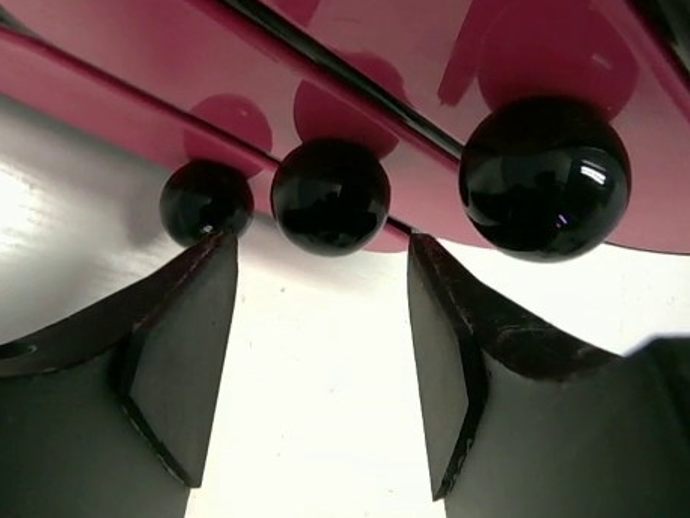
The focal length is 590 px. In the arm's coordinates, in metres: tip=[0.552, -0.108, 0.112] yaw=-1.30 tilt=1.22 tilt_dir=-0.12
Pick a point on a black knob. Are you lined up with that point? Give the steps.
Black knob: pixel (544, 169)
Spot straight below the gripper: (320, 245)
Offset right in the image ≈ -0.010 m, ignoring height (the point only appears right of the landing spot because of the viewpoint)
Offset up in the image ≈ 0.010 m
Image right, in the arm's axes = (cos(yaw), sin(yaw)) = (cos(-1.30), sin(-1.30)) = (0.267, -0.964)
Image up, in the arm's axes = (-sin(yaw), cos(yaw)) = (0.964, 0.267)
Move = offset right × image right + offset up × image up = -0.010 × (0.267, -0.964) + 0.010 × (0.964, 0.267) = (0.007, 0.012) m
New position = tip + move = (0.552, -0.108) + (0.007, 0.012) = (0.559, -0.096) m
Length of the move = √(0.007² + 0.012²) = 0.014 m
Lined up (within 0.02 m)? 0.014 < 0.02, so yes
